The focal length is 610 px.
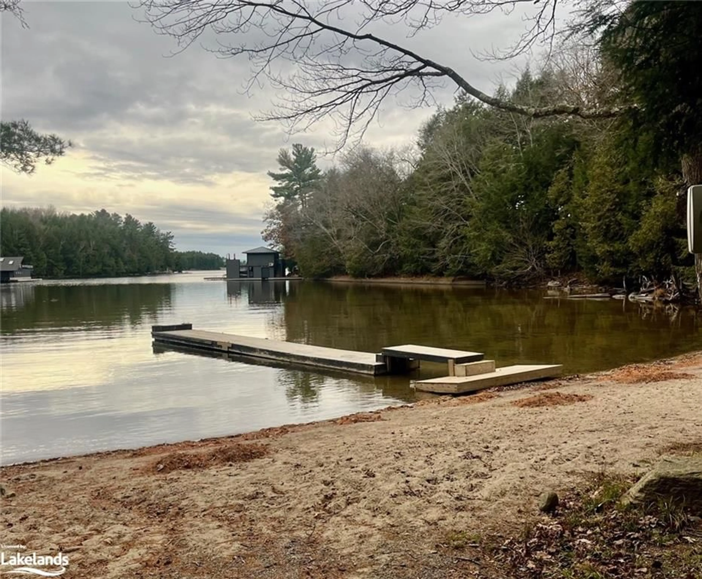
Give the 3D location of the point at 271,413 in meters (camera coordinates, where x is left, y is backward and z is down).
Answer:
(1.07, -8.21, 1.67)

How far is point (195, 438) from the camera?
7008 millimetres

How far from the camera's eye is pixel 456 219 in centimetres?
4222

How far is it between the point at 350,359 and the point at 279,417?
3.48 metres

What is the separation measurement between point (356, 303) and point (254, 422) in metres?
19.1

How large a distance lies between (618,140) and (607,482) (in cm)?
237

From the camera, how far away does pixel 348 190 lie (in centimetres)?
4947

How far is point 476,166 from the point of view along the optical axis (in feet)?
135

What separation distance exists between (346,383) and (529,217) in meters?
27.8

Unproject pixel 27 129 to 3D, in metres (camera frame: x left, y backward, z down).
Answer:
(5.77, -10.87, -2.85)

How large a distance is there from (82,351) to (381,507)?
11.8m

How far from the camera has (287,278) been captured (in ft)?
212

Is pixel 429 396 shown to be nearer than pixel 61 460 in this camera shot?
No

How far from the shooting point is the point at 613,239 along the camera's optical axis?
27.4 m

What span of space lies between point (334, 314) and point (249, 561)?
62.4 ft

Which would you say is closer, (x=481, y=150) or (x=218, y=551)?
(x=218, y=551)

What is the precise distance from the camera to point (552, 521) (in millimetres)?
3156

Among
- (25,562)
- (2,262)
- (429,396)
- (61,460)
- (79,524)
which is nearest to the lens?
(25,562)

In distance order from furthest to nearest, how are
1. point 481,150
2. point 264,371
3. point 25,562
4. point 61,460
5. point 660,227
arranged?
1. point 481,150
2. point 660,227
3. point 264,371
4. point 61,460
5. point 25,562

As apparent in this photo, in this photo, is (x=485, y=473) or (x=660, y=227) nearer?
(x=485, y=473)

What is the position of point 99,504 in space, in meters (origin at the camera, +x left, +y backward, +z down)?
(1.70, -4.11, 1.45)

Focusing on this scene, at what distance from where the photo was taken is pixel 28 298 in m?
34.1

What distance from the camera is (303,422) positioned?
7.66 meters
